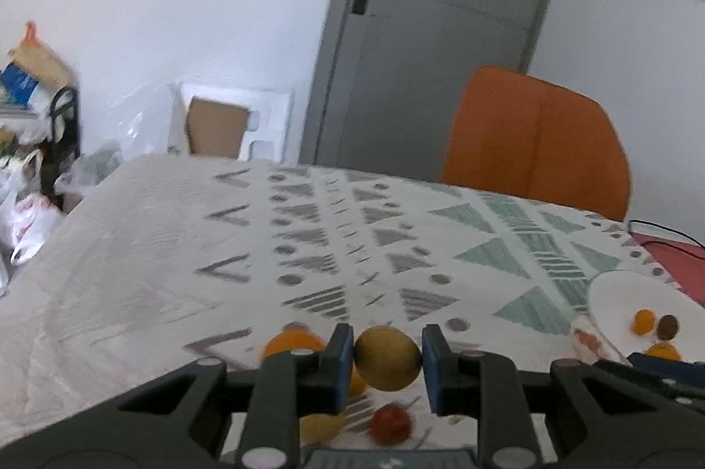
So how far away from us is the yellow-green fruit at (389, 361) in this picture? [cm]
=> about 13.0 centimeters
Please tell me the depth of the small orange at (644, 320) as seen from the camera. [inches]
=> about 14.1 inches
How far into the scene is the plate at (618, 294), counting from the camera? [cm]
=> about 37.8 centimeters
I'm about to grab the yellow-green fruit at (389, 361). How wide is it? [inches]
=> about 0.8 inches
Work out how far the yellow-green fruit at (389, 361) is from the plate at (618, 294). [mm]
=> about 336 millimeters
